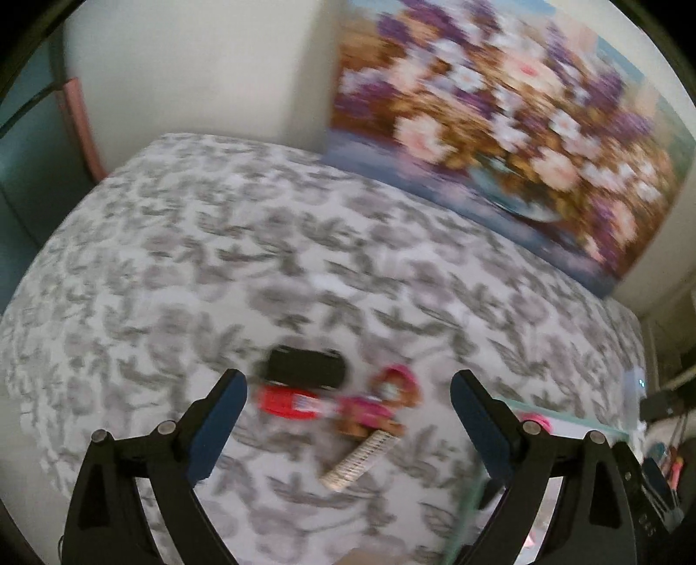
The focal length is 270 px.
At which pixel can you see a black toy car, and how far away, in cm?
(304, 367), 22.1 cm

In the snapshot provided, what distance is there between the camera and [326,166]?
41.7 centimetres

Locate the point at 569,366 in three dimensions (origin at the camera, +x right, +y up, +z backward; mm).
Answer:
(306, -94, -265)

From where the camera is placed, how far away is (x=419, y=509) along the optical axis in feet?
0.60

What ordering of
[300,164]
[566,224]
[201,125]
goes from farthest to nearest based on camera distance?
[201,125] → [300,164] → [566,224]

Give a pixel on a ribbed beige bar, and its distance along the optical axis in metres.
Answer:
(361,461), 0.190 metres

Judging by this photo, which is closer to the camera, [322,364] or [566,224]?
[322,364]

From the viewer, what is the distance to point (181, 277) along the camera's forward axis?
0.28 meters

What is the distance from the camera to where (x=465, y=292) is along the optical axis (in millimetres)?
308

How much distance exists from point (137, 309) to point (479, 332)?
1.344 ft

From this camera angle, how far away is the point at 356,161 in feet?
1.30

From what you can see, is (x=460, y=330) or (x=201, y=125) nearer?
(x=460, y=330)

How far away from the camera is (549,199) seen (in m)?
0.29

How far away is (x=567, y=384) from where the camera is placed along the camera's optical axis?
9.92 inches

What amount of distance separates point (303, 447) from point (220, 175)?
42.6 cm

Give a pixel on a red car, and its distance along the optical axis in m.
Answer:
(289, 402), 0.212 m

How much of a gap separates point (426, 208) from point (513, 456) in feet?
1.25

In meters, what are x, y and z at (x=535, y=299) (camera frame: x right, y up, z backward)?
(0.272, -0.001, -0.317)

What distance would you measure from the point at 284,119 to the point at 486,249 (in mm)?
447

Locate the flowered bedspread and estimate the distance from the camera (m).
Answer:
(182, 270), 0.286 m

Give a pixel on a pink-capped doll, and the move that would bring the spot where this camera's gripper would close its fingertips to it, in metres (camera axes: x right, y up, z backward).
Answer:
(383, 403), offset (0.030, -0.052, -0.076)

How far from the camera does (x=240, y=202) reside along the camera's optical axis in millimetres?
356
